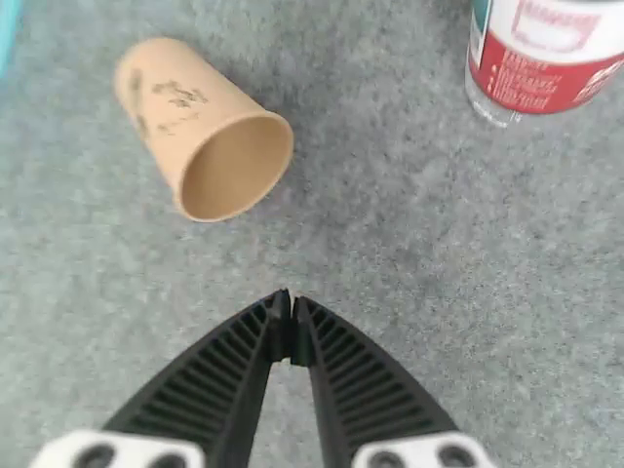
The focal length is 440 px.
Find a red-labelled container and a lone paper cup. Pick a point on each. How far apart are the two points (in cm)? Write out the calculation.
Red-labelled container: pixel (541, 54), depth ≈ 15.2 cm
Lone paper cup: pixel (210, 132), depth ≈ 20.4 cm
Difference across the image ≈ 12.8 cm
Depth difference = 20.4 - 15.2 = 5.2 cm
Total distance = sqrt(difference across the image^2 + depth difference^2) = sqrt(12.8^2 + 5.2^2) = 13.8 cm
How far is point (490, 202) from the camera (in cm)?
23.7
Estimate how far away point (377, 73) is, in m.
0.26
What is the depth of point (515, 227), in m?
0.23
